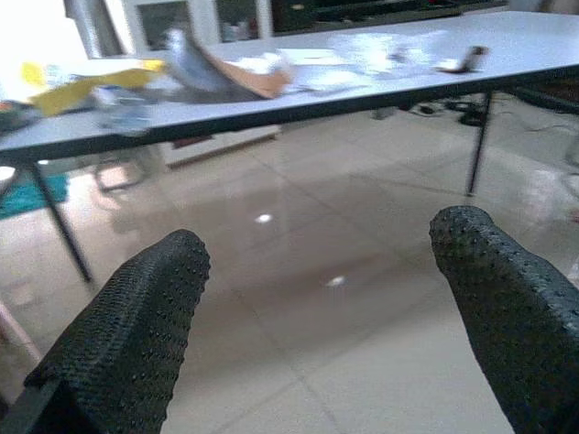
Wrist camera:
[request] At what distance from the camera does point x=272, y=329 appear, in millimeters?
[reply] Depth: 1006 mm.
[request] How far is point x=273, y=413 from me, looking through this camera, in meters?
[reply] Depth: 0.831 m.
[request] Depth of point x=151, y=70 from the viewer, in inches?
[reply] Maybe 20.2 in.
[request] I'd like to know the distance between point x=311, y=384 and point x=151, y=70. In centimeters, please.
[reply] 73.2 cm or so.
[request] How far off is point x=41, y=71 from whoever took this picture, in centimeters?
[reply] It's roughly 52.2 cm from the lens.
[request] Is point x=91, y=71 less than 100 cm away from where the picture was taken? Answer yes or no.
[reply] Yes.
